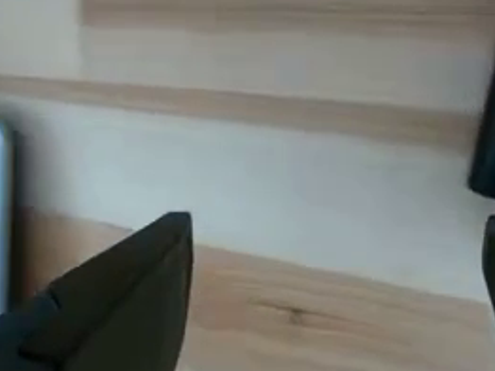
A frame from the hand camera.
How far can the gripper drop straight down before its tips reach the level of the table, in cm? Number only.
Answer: 3.9
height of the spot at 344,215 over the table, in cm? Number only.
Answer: 0.0
